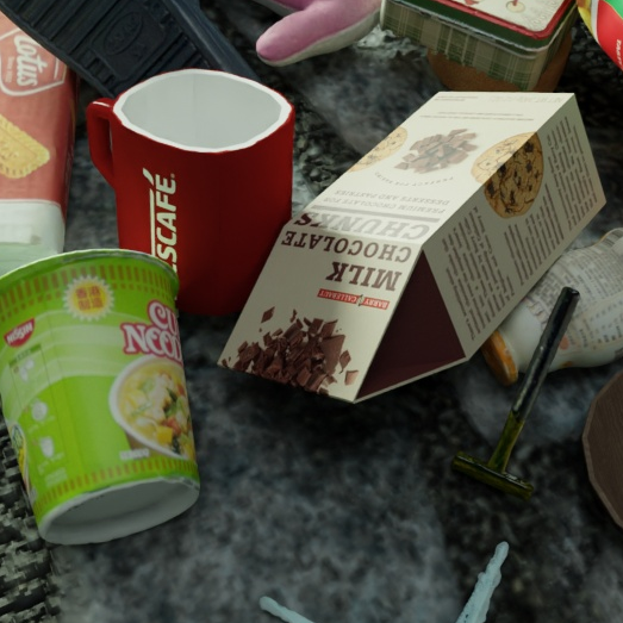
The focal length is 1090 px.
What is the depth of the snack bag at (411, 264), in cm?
56.0
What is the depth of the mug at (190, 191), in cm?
56.6
